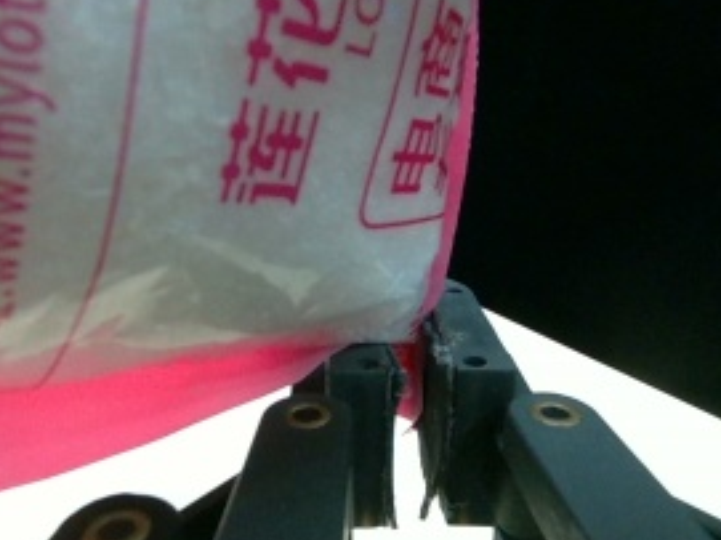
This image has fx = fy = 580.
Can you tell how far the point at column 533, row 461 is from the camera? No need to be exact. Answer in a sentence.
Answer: The depth of the point at column 533, row 461 is 6 centimetres.
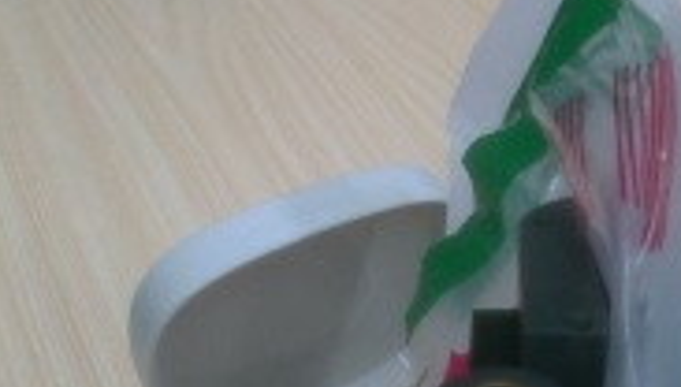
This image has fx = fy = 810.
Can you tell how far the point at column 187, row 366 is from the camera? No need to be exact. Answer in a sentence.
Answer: The depth of the point at column 187, row 366 is 16 centimetres.
